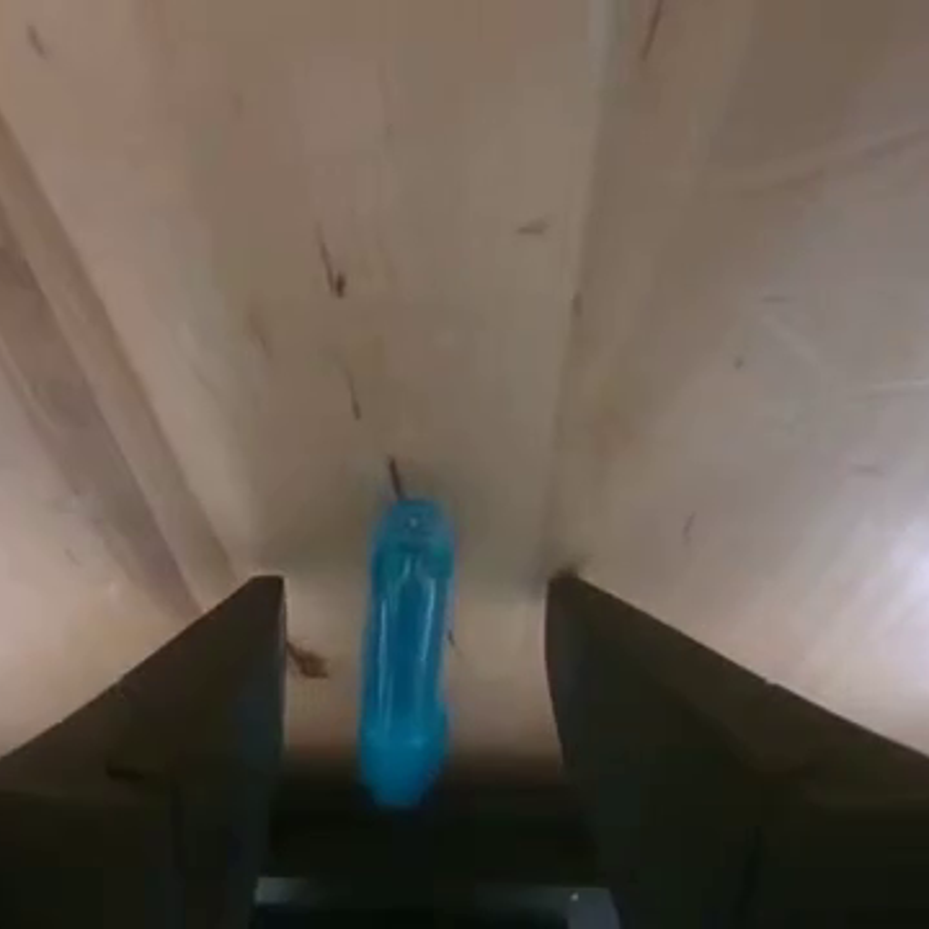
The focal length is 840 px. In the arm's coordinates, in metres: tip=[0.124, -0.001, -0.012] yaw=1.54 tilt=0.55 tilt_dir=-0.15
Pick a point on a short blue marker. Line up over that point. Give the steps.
Short blue marker: at (403, 643)
Spot straight below the gripper: (426, 611)
Gap right in the picture ≈ -0.003 m
Gap up in the picture ≈ 0.000 m
Picture right, in the arm's axes = (cos(yaw), sin(yaw)) = (cos(1.54), sin(1.54)) = (0.031, 1.000)
Picture up, in the arm's axes = (-sin(yaw), cos(yaw)) = (-1.000, 0.031)
Move = gap right × picture right + gap up × picture up = -0.003 × (0.031, 1.000) + 0.000 × (-1.000, 0.031) = (0.000, -0.003) m
New position = tip + move = (0.124, -0.001) + (0.000, -0.003) = (0.124, -0.004) m
Distance to move = √(0.000² + (-0.003)²) = 0.003 m
Lined up to begin with (within 0.02 m)? 0.003 < 0.02, so yes
